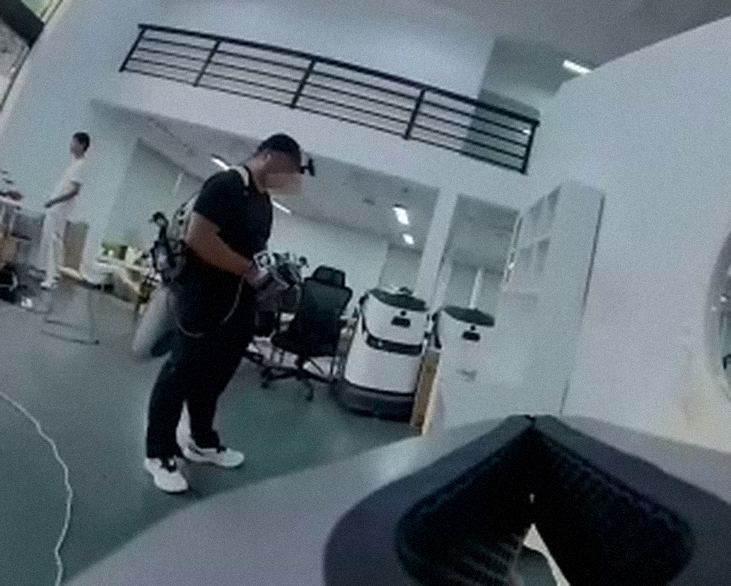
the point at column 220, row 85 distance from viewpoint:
14.5 ft
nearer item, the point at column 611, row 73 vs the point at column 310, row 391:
the point at column 611, row 73
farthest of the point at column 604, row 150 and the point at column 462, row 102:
the point at column 462, row 102
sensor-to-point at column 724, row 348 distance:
2.1 ft
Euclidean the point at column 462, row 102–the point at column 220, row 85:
10.0 ft
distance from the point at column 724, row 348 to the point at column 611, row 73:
7.0 ft
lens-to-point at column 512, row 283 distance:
7.4 ft
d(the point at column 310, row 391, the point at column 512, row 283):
6.8 ft
